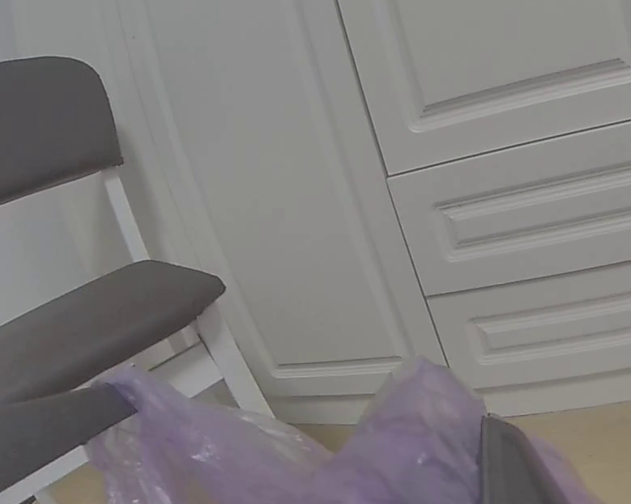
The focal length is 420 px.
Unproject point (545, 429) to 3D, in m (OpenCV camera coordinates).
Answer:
(0.339, 0.292, 0.566)

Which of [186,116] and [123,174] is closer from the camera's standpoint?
[186,116]

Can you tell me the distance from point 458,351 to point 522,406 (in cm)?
15.0

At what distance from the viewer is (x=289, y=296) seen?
721 millimetres

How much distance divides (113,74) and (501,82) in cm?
66.8

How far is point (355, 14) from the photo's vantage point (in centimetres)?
48.7

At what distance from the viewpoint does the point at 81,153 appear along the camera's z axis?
0.642m

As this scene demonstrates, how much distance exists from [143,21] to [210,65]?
169 mm

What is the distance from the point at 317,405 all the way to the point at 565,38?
753mm

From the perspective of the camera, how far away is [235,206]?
69.9 cm

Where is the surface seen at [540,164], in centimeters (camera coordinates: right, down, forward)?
(26.4, -10.4, 44.2)

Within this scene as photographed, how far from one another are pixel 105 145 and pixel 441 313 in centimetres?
57.9

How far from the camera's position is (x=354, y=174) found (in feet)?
1.880

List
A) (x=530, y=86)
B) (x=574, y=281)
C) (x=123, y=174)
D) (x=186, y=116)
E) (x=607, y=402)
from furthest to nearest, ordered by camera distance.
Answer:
(x=123, y=174) > (x=186, y=116) > (x=607, y=402) > (x=574, y=281) > (x=530, y=86)

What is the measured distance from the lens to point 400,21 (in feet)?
1.523

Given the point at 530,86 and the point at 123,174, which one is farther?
the point at 123,174

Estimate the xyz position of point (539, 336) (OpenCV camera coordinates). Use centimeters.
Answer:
(31.2, 13.0, 53.8)

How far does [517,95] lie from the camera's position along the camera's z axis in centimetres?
43.2

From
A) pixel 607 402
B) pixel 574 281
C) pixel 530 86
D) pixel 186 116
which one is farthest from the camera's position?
pixel 186 116

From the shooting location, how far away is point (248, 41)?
0.575 metres

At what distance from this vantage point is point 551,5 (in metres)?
0.370

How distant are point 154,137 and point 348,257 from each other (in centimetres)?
40.1

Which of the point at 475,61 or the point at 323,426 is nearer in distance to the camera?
the point at 475,61
